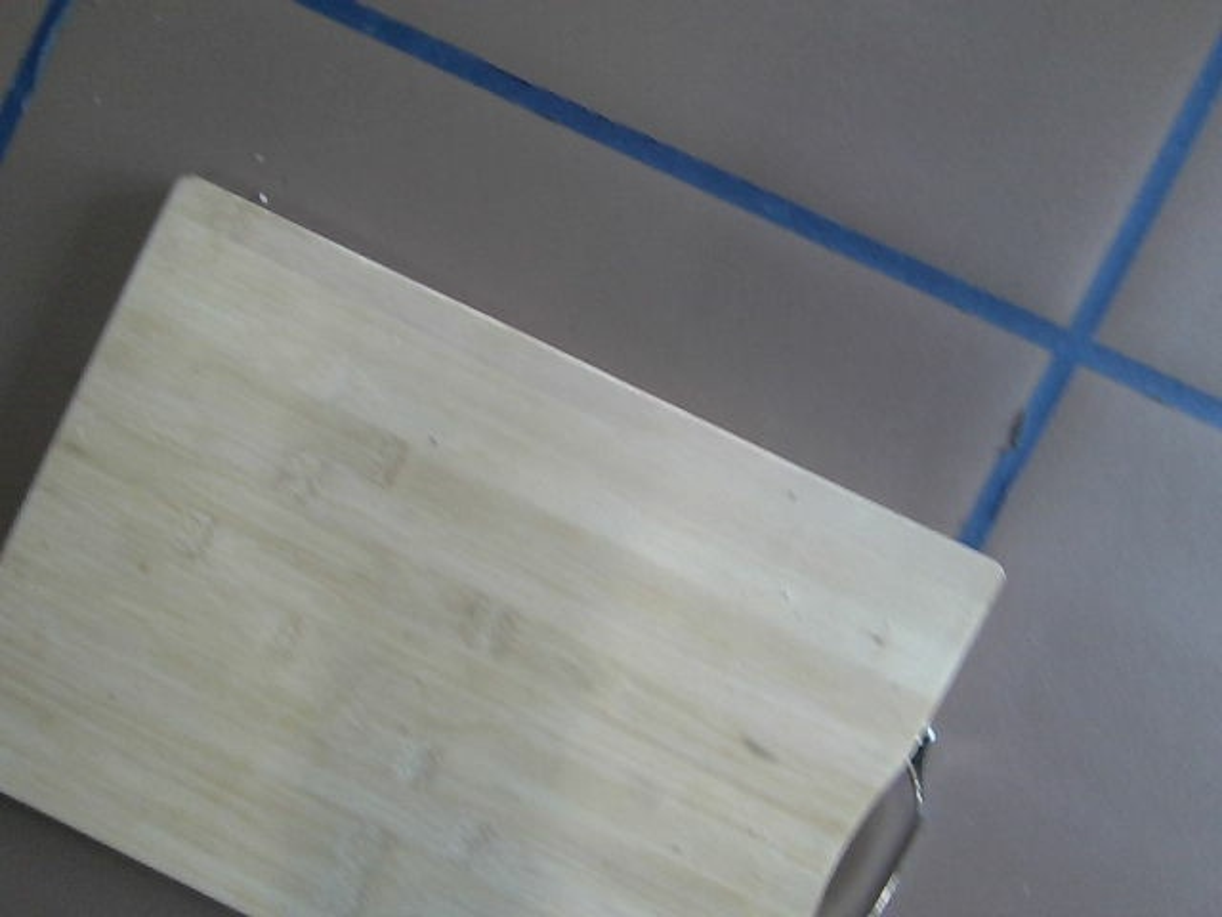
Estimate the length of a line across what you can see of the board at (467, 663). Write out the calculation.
Real size: about 33.1 cm
Endpoints: (44, 459), (842, 844)
Size in the image = sqrt((842 - 44)^2 + (844 - 459)^2) = 886 px
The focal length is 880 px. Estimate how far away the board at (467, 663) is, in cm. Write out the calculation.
Distance = focal length * real size / size in the image = 880 * 33.1 / 886 = 32.9 cm
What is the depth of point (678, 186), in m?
0.336
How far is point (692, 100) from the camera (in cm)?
33.4
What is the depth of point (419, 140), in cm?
33.9
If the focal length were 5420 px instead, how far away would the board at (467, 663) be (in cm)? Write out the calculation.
Distance = focal length * real size / size in the image = 5420 * 33.1 / 886 = 202.5 cm
